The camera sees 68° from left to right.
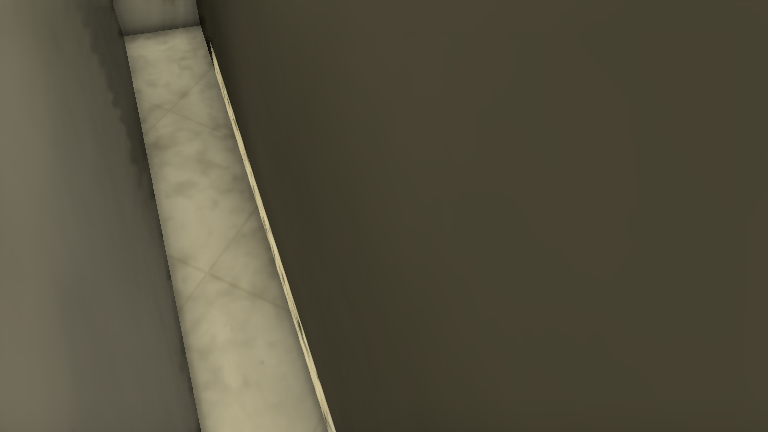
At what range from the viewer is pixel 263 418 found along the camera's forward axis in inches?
23.27

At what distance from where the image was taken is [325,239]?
333mm

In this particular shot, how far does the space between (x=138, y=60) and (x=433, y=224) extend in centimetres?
85.6

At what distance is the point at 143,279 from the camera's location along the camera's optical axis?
453 millimetres

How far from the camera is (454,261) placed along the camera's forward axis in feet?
0.509

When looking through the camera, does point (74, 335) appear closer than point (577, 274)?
No

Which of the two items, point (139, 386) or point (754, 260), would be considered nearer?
point (754, 260)

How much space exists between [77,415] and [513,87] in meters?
0.193

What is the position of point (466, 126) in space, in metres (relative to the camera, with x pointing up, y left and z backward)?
(0.020, -0.019, -0.129)

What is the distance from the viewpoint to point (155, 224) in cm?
65.5

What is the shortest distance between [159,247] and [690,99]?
0.633 meters

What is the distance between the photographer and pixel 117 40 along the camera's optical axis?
0.780 meters

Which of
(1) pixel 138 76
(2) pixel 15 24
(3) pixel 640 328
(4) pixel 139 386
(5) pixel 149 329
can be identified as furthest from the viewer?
(1) pixel 138 76

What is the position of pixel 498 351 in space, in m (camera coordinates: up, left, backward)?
(-0.034, -0.028, -0.142)

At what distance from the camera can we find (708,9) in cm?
6.5

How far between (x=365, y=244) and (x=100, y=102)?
0.331 metres

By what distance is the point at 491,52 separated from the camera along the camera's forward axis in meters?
0.111

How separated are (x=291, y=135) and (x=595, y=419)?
0.281 metres

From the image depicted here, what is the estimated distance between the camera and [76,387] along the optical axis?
21.4 centimetres

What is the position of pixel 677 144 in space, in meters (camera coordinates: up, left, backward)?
(0.009, -0.038, -0.074)

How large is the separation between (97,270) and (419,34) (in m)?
0.235

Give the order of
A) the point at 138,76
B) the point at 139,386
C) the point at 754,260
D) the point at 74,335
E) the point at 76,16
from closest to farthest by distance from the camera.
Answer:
the point at 754,260 < the point at 74,335 < the point at 139,386 < the point at 76,16 < the point at 138,76

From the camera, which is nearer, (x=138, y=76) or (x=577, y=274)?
(x=577, y=274)
